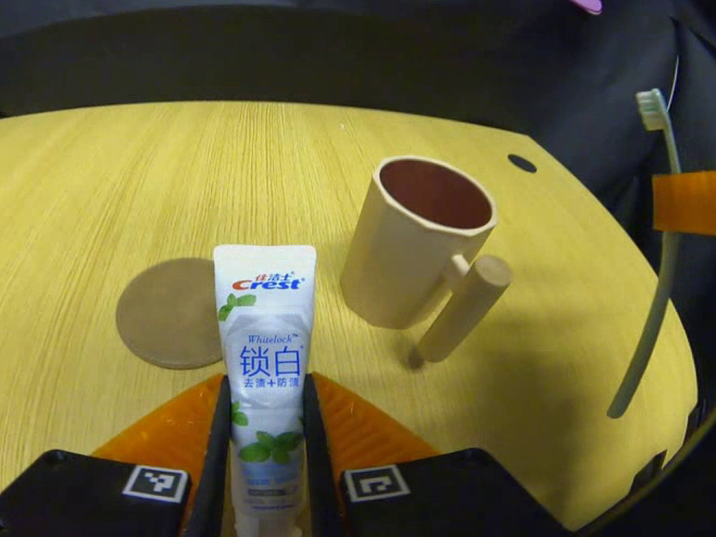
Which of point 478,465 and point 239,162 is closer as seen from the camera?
point 478,465

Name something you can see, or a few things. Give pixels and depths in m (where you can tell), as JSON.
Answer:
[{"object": "toothbrush", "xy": [665, 281]}, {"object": "toothpaste tube", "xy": [264, 364], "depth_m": 0.122}, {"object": "beige cup", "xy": [415, 241], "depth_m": 0.163}, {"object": "coaster", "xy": [172, 312], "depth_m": 0.187}]

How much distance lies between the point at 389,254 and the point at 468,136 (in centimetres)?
39.7

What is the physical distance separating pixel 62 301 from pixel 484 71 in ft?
2.00

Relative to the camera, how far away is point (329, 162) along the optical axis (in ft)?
1.11

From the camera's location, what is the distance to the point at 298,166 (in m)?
0.32

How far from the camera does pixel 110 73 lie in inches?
11.87

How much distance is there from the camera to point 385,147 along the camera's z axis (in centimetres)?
38.7

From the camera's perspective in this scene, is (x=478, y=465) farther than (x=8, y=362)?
No

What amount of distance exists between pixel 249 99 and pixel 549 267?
0.44 metres

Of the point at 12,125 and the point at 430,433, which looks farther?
the point at 12,125

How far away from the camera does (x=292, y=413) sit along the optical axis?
12.3cm

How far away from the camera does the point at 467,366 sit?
0.22 meters

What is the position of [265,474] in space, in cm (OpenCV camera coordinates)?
(-3.1, 9.9, 11.6)

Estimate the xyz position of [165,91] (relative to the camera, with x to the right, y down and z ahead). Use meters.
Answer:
(-0.251, -0.276, 0.357)

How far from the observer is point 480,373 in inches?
8.51

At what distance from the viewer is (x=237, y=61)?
352 millimetres

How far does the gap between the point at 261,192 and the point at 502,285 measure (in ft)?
0.73
